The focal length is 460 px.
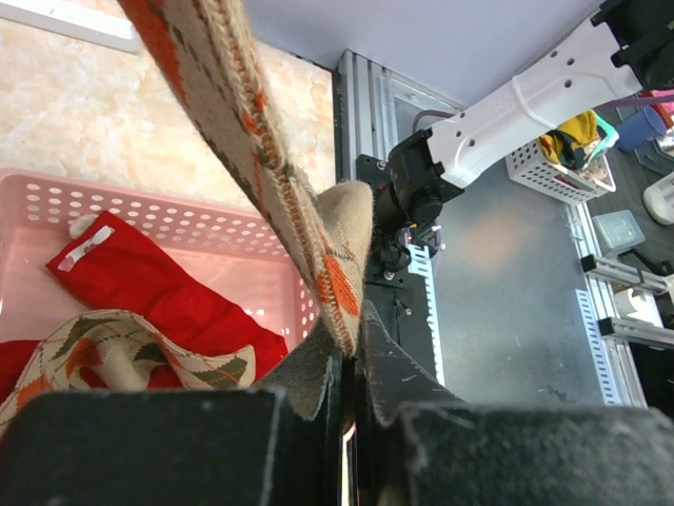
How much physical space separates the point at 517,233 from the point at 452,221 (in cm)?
15.3

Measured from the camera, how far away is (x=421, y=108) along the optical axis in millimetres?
797

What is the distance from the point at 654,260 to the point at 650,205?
0.584 m

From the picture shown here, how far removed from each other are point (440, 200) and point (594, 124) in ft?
1.666

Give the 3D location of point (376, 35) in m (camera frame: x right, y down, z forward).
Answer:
(0.065, -0.352, 0.732)

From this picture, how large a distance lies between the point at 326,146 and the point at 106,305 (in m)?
0.364

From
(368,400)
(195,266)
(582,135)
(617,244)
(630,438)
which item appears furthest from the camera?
(617,244)

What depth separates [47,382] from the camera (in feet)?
1.045

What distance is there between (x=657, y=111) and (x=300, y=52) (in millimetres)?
3607

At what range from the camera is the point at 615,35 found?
37.8 cm

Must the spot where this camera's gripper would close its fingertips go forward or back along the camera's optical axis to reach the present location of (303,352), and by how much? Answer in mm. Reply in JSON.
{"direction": "back", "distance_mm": 50}

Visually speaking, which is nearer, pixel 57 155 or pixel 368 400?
pixel 368 400

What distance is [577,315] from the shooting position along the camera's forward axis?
30.42 inches

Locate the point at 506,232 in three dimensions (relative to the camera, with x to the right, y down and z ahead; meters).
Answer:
(0.289, -0.035, 0.768)

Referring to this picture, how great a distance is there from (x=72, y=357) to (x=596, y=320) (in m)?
0.802

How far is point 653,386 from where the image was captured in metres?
0.984

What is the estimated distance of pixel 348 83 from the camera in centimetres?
72.1

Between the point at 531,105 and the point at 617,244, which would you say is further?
the point at 617,244

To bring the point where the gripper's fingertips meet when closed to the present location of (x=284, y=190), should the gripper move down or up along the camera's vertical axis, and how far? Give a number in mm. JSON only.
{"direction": "up", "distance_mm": 30}

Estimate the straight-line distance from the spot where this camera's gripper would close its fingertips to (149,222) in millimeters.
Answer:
327

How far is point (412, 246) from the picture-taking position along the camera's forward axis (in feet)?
2.112

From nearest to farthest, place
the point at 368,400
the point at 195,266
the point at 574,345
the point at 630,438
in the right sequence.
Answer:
the point at 630,438
the point at 368,400
the point at 195,266
the point at 574,345

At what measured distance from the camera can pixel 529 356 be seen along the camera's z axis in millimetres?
670

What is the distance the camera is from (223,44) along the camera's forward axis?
58mm

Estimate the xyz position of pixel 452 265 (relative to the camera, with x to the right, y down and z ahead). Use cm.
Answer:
(17.1, 1.8, 66.8)

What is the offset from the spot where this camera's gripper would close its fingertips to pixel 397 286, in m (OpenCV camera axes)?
(0.075, 0.024, 0.442)

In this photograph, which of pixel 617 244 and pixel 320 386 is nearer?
pixel 320 386
